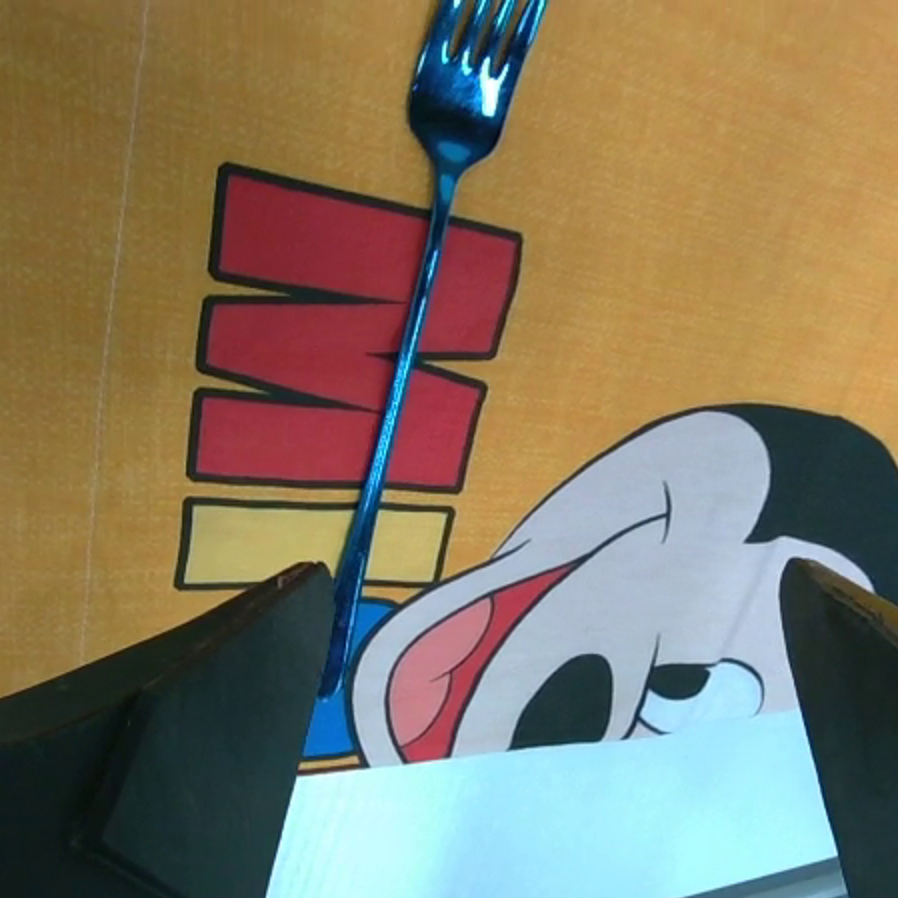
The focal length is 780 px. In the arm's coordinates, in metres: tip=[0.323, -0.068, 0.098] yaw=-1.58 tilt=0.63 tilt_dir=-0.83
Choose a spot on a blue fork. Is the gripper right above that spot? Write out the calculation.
Blue fork: at (409, 351)
Going straight down, the gripper lands at: (415, 437)
Offset right in the image ~ 0.000 m
Offset up in the image ~ 0.025 m
Image right, in the arm's axes = (cos(yaw), sin(yaw)) = (cos(-1.58), sin(-1.58)) = (-0.009, -1.000)
Image up, in the arm's axes = (-sin(yaw), cos(yaw)) = (1.000, -0.009)
Move = offset right * image right + offset up * image up = 0.000 * (-0.009, -1.000) + 0.025 * (1.000, -0.009) = (0.025, 0.000) m
New position = tip + move = (0.323, -0.068) + (0.025, 0.000) = (0.348, -0.068) m
Distance to move = sqrt(0.025**2 + 0.000**2) = 0.025 m
Lined up (within 0.02 m)? 0.025 >= 0.02, so no
